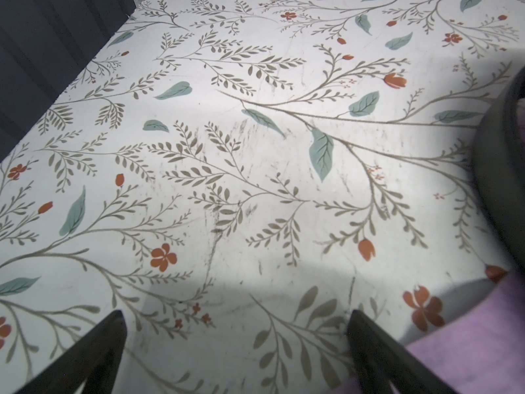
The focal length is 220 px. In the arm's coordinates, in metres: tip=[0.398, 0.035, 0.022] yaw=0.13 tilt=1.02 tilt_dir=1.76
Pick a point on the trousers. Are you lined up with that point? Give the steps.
Trousers: at (467, 340)
Spot straight below the gripper: (238, 323)
Error right in the picture ≈ 0.095 m
Error up in the picture ≈ -0.007 m
Picture right, in the arm's axes = (cos(yaw), sin(yaw)) = (cos(0.13), sin(0.13)) = (0.992, 0.130)
Picture up, in the arm's axes = (-sin(yaw), cos(yaw)) = (-0.130, 0.992)
Move = error right × picture right + error up × picture up = 0.095 × (0.992, 0.130) + (-0.007) × (-0.130, 0.992) = (0.095, 0.005) m
New position = tip + move = (0.398, 0.035) + (0.095, 0.005) = (0.493, 0.040) m
Distance to move = √(0.095² + 0.005²) = 0.095 m
Lined up (within 0.02 m)? 0.095 ≥ 0.02, so no
